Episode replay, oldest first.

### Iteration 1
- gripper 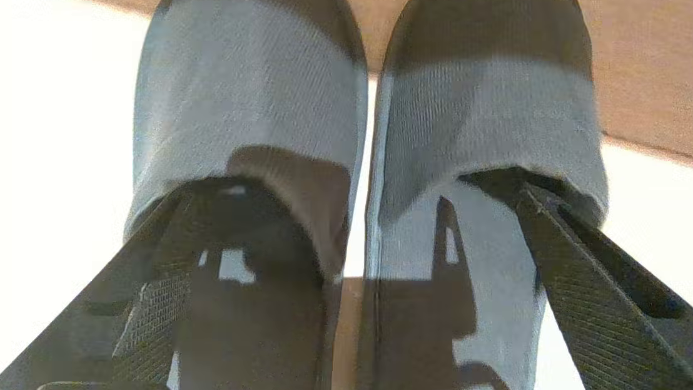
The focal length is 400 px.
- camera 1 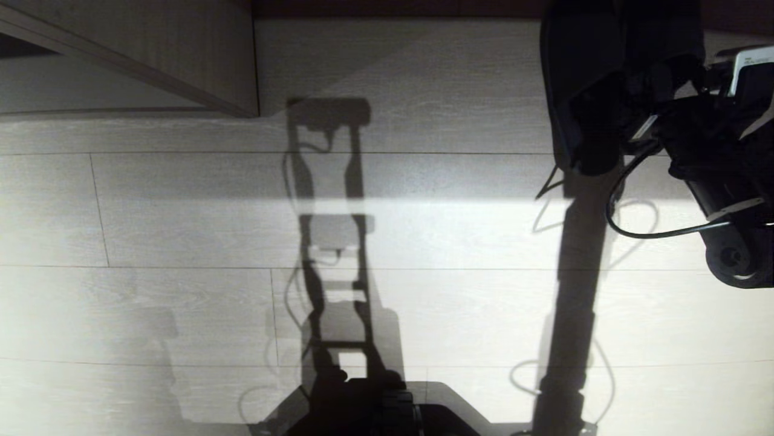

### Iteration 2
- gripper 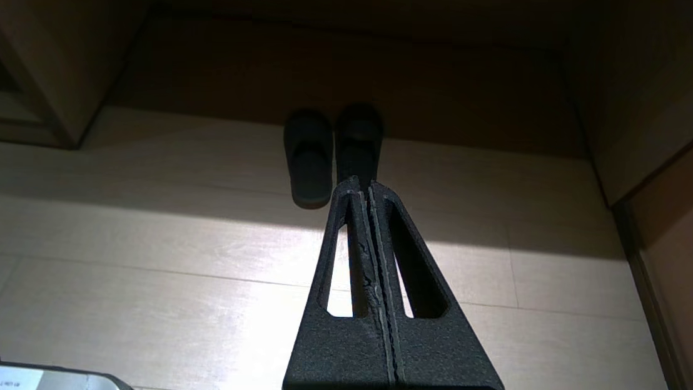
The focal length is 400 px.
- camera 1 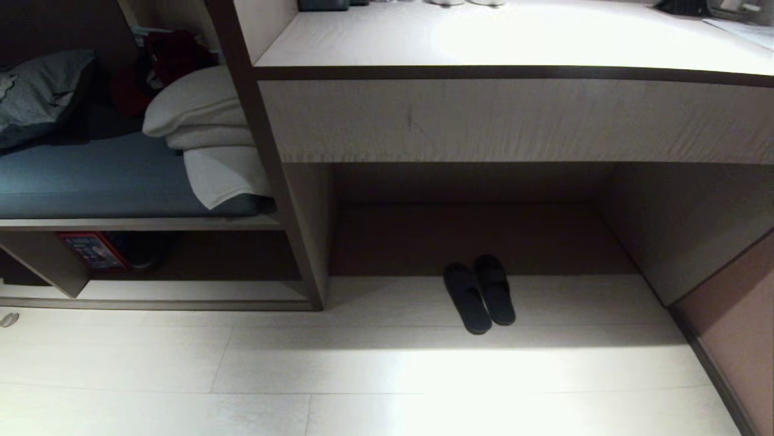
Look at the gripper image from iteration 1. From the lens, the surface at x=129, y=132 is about seven inches away.
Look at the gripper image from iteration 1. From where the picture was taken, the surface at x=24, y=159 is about seven inches away.
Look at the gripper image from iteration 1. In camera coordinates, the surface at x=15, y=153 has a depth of seven inches.
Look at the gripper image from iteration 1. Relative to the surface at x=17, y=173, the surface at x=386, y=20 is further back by two inches.
